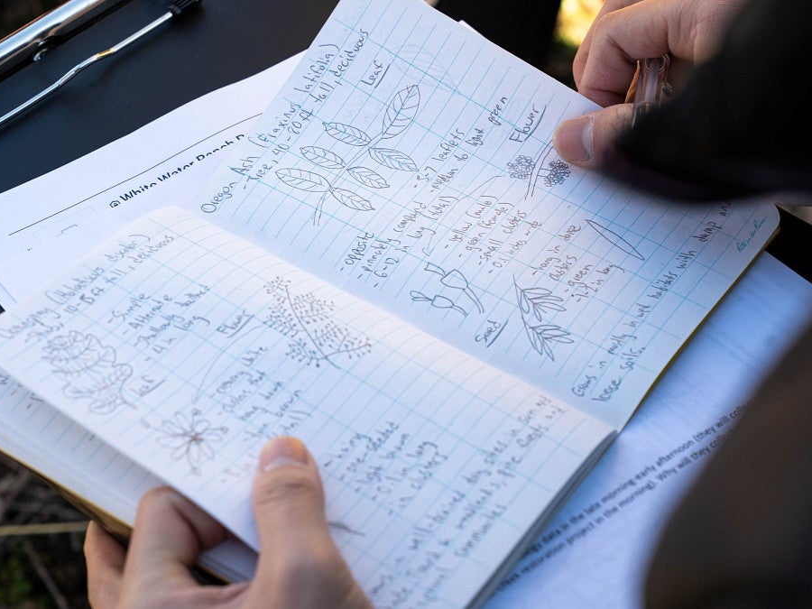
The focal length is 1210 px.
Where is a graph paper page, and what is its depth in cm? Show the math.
Location: (310, 377)
Edge pixels: (29, 299), (549, 507)
Size in pixels = √((549 − 29)² + (507 − 299)²) = 560 px
Actual size ≈ 12.5 cm
Distance = focal length × actual size ÷ size in pixels = 1210 × 12.5 ÷ 560 = 27.0 cm
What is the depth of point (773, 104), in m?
0.27
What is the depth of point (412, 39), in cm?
32.2
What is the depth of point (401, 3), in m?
0.32
